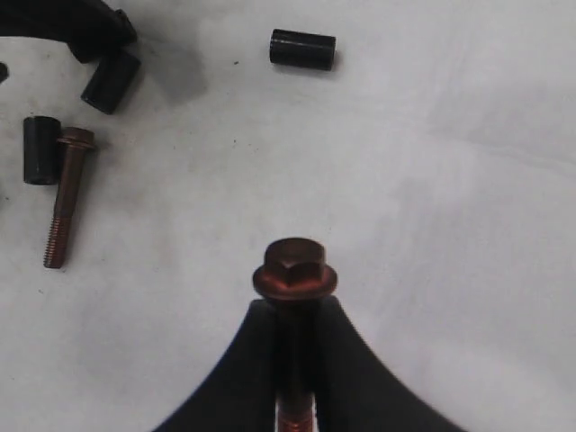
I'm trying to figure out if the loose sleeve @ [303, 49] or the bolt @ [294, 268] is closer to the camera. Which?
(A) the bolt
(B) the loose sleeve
A

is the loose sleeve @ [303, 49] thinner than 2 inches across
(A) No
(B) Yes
B

